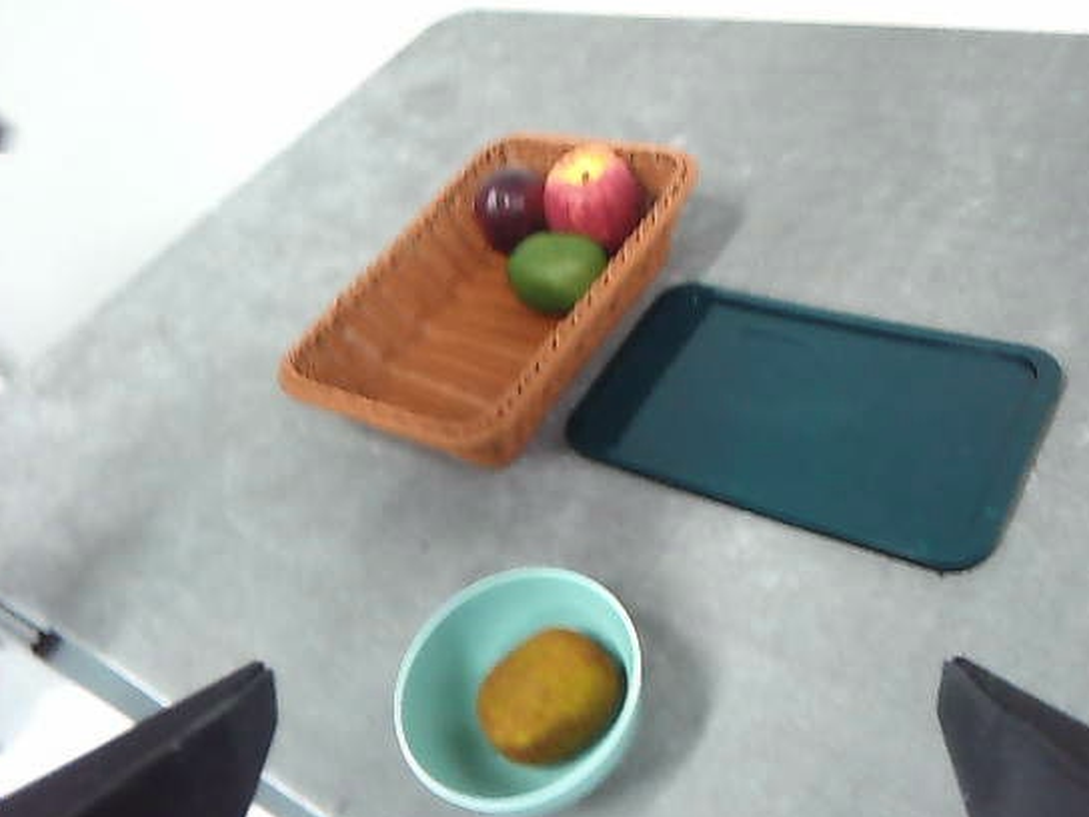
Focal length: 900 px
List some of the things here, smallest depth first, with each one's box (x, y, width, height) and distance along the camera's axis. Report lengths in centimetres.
1. orange brown fruit: [476, 629, 149, 136]; 42.8 cm
2. mint green bowl: [394, 567, 249, 248]; 45.7 cm
3. dark green tray: [567, 284, 494, 287]; 51.2 cm
4. green avocado: [506, 232, 103, 82]; 60.7 cm
5. red apple: [544, 144, 101, 108]; 62.3 cm
6. red apple: [474, 166, 70, 86]; 65.3 cm
7. brown wicker basket: [278, 134, 419, 333]; 66.6 cm

